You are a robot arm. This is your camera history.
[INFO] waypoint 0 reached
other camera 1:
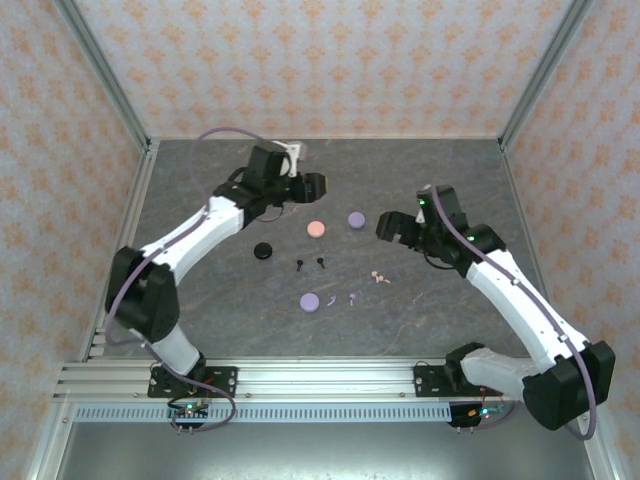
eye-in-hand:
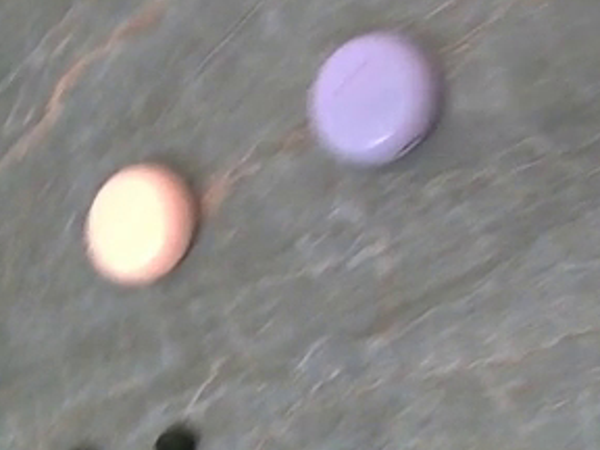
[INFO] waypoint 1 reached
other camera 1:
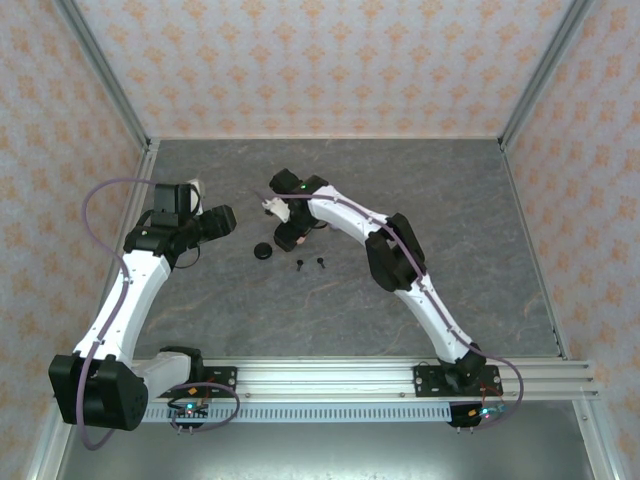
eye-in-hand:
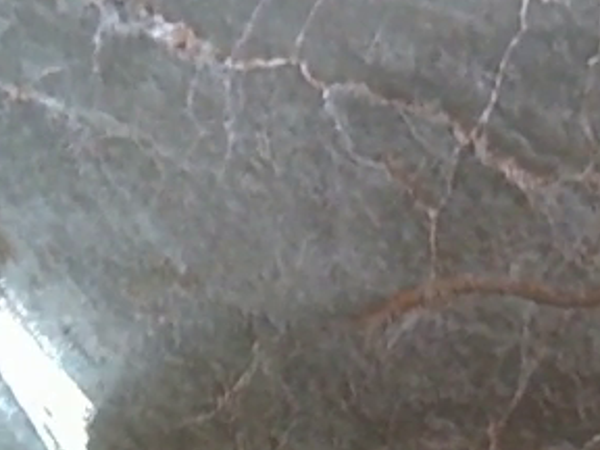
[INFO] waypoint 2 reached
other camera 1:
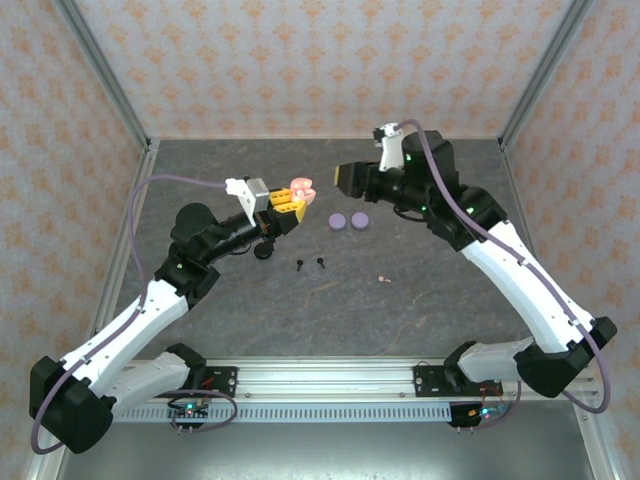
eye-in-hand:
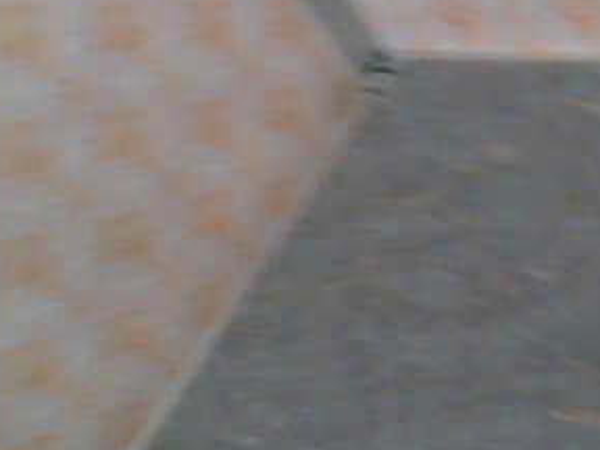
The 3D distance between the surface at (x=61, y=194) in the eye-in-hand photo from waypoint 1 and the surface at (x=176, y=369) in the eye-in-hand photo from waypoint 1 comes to 0.9 in.
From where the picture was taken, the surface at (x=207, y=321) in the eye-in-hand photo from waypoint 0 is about 13.7 in away.
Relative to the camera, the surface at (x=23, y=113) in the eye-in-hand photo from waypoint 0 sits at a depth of 17.0 in.
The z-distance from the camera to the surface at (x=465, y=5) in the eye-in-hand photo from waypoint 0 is 12.3 in.
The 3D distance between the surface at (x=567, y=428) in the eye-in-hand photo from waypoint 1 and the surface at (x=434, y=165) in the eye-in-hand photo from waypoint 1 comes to 1.3 in.
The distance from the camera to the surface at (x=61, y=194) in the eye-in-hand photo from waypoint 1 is 3.7 in.
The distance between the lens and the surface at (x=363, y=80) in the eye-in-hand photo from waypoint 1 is 3.4 in.
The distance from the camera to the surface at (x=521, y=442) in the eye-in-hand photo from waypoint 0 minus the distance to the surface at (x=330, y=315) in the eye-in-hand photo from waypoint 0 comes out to -2.0 in.
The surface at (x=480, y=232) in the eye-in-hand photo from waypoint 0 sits 11.4 in from the camera.
